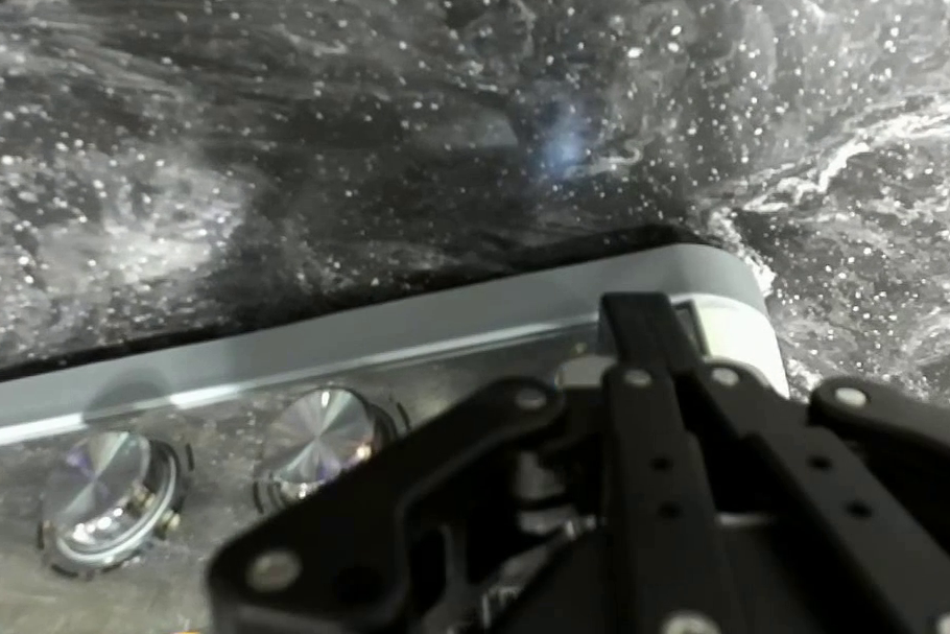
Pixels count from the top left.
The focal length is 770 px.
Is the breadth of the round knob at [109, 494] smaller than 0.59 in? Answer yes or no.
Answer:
No.
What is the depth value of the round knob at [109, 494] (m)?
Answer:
0.172
